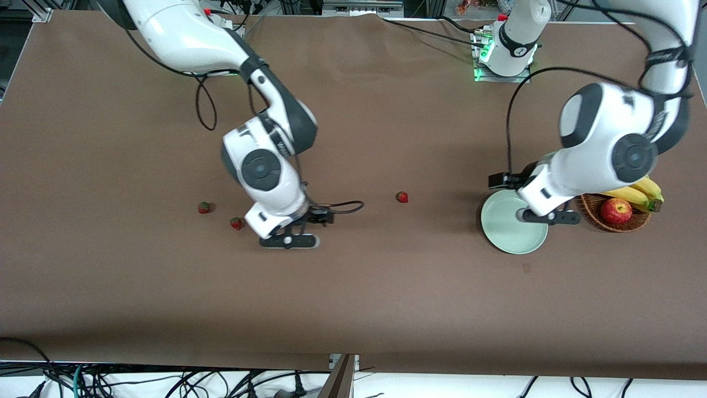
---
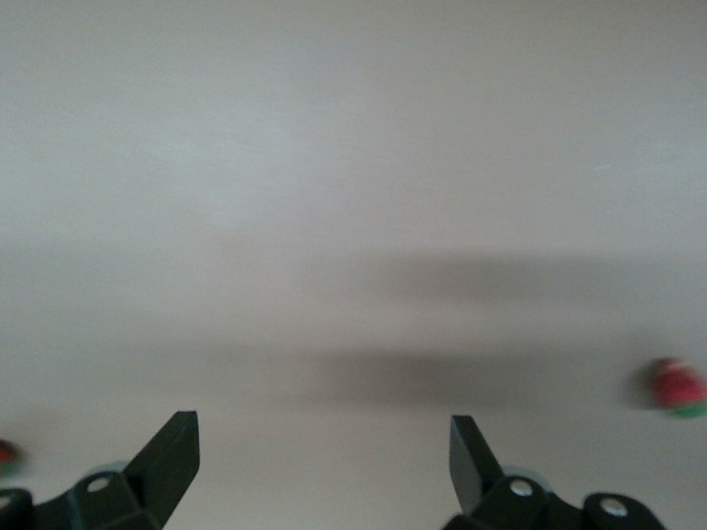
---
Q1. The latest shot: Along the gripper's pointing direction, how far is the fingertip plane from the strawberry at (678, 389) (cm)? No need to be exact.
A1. 11

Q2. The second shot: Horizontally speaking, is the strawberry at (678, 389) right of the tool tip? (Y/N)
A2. Y

